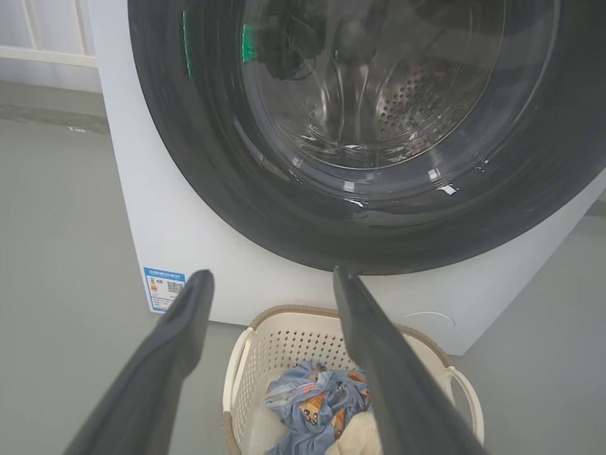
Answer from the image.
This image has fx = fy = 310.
what is distance of the washing machine at <175, 239> to the camera
(in centimeters) -> About 43.0 cm.
Give me the depth of the point at <310, 93>. (in centimeters) -> About 35.2 cm.
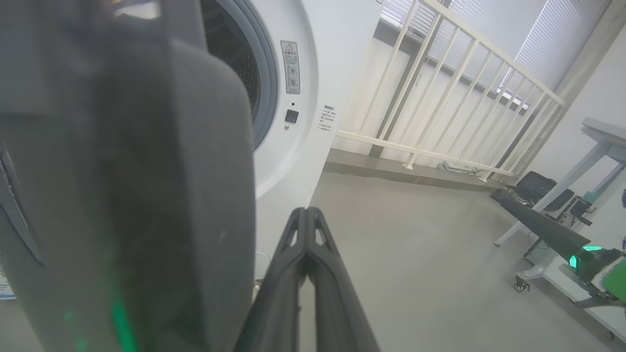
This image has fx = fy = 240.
what is distance of the point at <336, 153> to the camera
(in centimeters) -> About 149.3 cm.
Give me the depth of the white railing at <439, 98>. (in centimeters) -> About 141.7 cm.
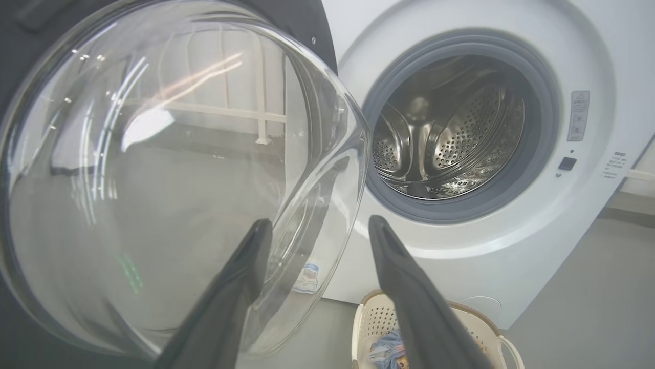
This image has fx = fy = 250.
what is distance of the point at <577, 37> to the camera
(in centimeters) -> About 31.7 cm.
Give me the depth of the point at <507, 31>. (in centimeters) -> About 32.9 cm.
